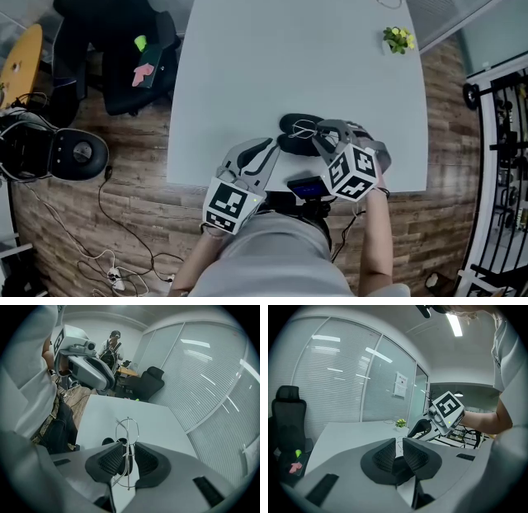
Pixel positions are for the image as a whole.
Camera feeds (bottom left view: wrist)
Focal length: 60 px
Q: Estimate the real-world distance between the case seen at (107,441) and the point at (169,382). Answer in a sentence.
A: That's roughly 109.3 cm.
Q: How far is the case seen at (107,441) from where the picture was taken? Answer in a sentence.
A: I'd say 25.2 cm.
Q: How far away from the viewer does the point at (153,421) sit? Answer in a sentence.
A: It's about 49.6 cm away.
Q: Tell me the depth offset from the point at (96,418) to the point at (127,412). Answer in a sentence.
A: The point at (127,412) sits 12.7 cm further back.
Q: what is distance of the point at (148,393) to the camera
Tell me briefly.
A: Estimated at 103.7 cm.
